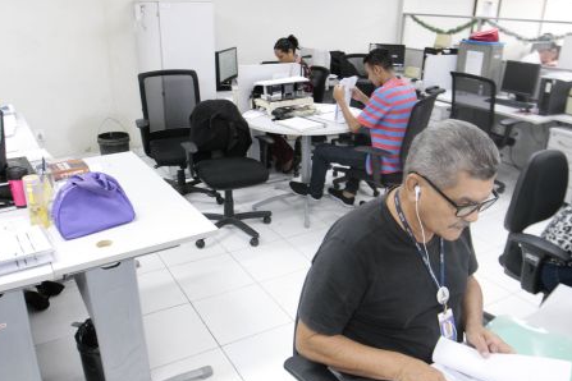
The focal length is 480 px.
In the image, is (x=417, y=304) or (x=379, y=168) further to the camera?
(x=379, y=168)

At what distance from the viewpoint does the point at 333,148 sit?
387cm

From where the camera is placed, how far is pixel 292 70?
15.1ft

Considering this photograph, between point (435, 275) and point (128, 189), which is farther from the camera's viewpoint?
point (128, 189)

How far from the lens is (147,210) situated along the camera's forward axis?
2.26m

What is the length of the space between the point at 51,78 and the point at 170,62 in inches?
51.5

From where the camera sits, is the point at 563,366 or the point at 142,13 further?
the point at 142,13

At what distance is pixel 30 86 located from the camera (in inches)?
201

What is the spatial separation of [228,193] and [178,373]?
5.54 ft

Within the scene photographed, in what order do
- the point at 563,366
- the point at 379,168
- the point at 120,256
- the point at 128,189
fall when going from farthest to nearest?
1. the point at 379,168
2. the point at 128,189
3. the point at 120,256
4. the point at 563,366

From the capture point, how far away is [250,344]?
8.34ft

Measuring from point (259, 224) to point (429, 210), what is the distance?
2763mm

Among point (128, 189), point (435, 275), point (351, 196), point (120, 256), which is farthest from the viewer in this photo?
point (351, 196)

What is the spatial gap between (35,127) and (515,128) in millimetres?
5055

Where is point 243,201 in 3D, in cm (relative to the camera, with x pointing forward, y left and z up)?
(438, 39, -10)

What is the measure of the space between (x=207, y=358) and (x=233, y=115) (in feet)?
6.17

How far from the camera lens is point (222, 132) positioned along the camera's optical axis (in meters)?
3.67

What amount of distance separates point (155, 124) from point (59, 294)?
1.73m

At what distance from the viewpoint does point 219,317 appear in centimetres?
276

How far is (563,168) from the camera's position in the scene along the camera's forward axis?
2422 millimetres

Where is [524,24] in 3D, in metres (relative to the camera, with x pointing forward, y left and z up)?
(9.24, -4.38, 3.04)

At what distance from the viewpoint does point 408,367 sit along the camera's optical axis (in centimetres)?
122

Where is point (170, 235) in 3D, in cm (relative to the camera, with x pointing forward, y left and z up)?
(200, 48, -19)
